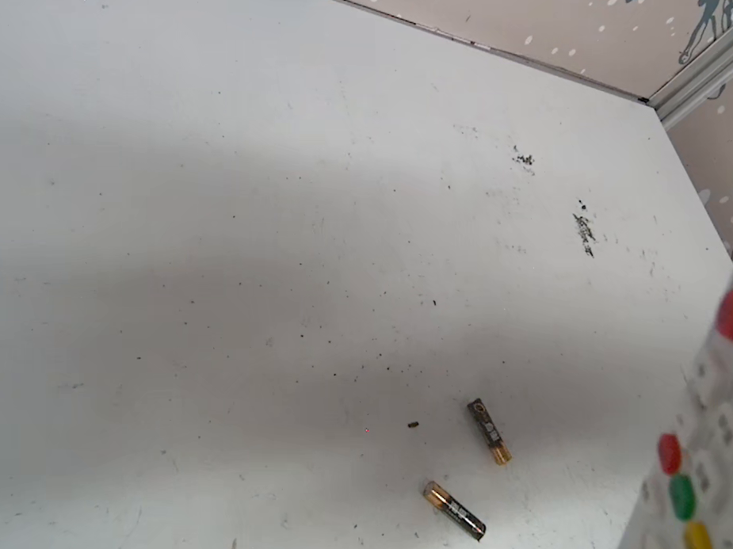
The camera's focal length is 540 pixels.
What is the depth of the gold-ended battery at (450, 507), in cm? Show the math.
Physical size ≈ 4.6 cm
Opposite edges: (425, 486), (483, 535)
Apparent size = sqrt((483 - 425)^2 + (535 - 486)^2) = 76 px
Depth = focal length * physical size / apparent size = 540 * 4.6 / 76 = 32.7 cm
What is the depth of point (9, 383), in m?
0.244
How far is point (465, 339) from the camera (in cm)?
39.5
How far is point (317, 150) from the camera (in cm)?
40.3
